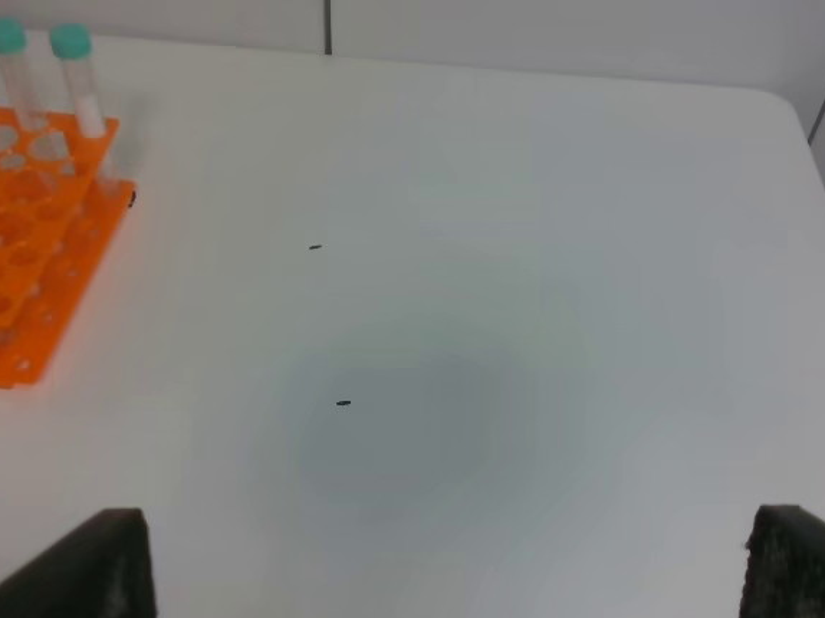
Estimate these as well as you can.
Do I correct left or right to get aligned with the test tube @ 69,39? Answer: left
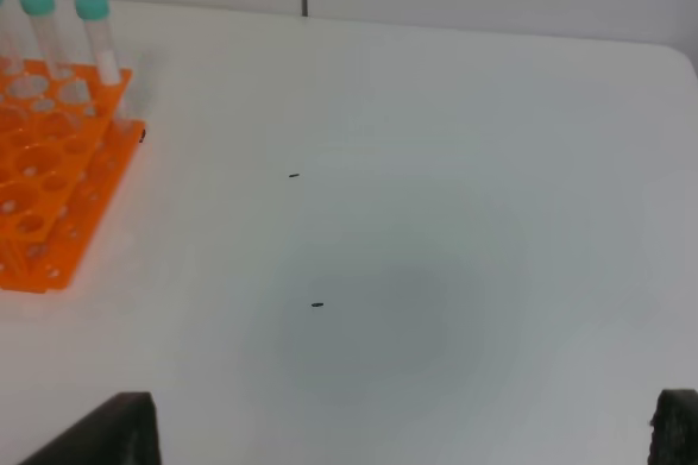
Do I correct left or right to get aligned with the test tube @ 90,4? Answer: left
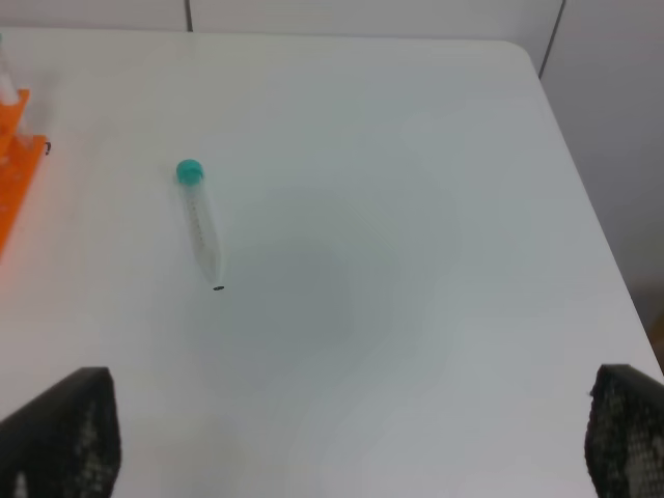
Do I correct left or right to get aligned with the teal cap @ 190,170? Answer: left
